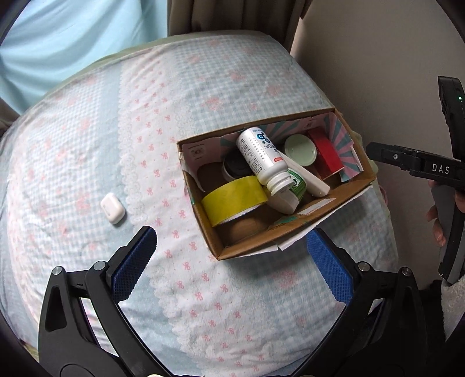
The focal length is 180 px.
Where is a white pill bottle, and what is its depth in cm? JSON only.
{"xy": [264, 159], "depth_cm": 25.0}
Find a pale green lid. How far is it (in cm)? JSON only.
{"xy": [299, 148], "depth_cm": 33.0}
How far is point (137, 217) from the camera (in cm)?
30.1
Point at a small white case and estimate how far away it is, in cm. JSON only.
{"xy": [113, 210], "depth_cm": 28.2}
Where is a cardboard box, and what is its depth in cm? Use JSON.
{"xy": [312, 208], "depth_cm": 27.1}
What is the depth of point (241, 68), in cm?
45.2
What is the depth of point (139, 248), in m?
0.087
